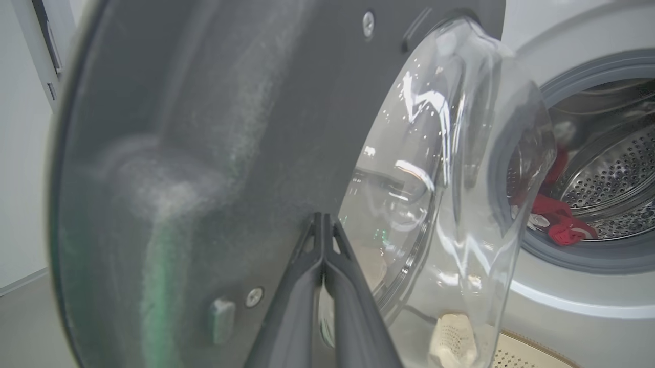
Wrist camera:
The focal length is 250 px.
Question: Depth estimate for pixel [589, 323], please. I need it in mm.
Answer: 363

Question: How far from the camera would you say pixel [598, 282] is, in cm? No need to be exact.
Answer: 35

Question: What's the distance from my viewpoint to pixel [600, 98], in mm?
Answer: 478

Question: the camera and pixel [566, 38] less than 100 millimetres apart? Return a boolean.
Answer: false

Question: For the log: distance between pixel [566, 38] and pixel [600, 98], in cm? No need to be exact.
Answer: 35

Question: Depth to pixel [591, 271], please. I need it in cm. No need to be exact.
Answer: 35

